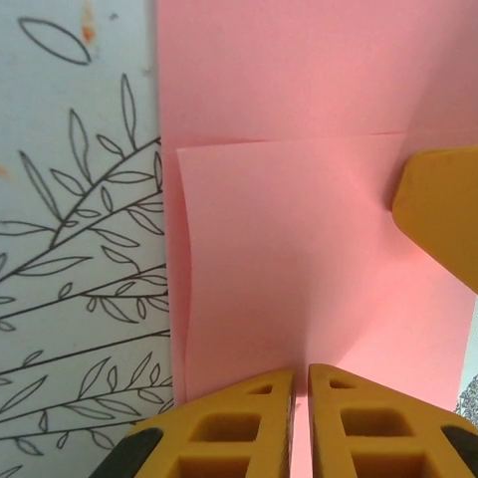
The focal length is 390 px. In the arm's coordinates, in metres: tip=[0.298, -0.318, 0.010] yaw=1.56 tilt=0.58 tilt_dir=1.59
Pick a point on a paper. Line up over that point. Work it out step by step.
Paper: pixel (255, 70)
Where the gripper would land: (297, 381)
Offset right in the image ≈ -0.008 m
Offset up in the image ≈ 0.069 m
Image right, in the arm's axes = (cos(yaw), sin(yaw)) = (cos(1.56), sin(1.56)) = (0.011, 1.000)
Image up, in the arm's axes = (-sin(yaw), cos(yaw)) = (-1.000, 0.011)
Move = offset right · image right + offset up · image up = -0.008 · (0.011, 1.000) + 0.069 · (-1.000, 0.011) = (-0.069, -0.007) m
New position = tip + move = (0.298, -0.318) + (-0.069, -0.007) = (0.229, -0.325) m
Length of the move = √((-0.069)² + (-0.007)²) = 0.069 m
Lined up to begin with (within 0.02 m)? 0.069 ≥ 0.02, so no
